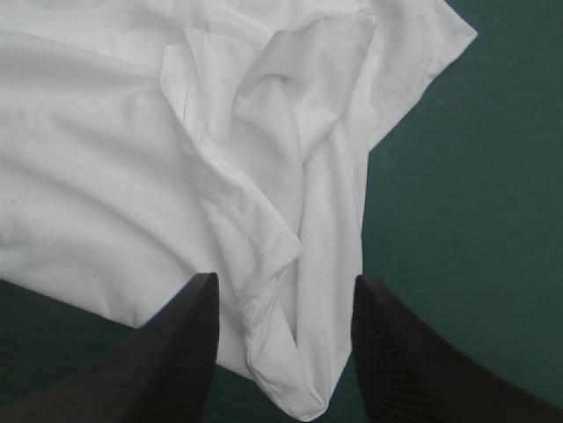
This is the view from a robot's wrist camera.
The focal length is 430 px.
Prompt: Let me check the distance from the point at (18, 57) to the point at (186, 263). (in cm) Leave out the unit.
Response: 20.3

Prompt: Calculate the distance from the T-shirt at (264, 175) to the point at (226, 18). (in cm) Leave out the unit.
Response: 11.4

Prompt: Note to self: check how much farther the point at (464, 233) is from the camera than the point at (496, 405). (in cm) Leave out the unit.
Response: 23.3

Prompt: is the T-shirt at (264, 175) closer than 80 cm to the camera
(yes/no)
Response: yes

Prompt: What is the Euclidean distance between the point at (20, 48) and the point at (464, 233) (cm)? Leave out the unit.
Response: 35.2

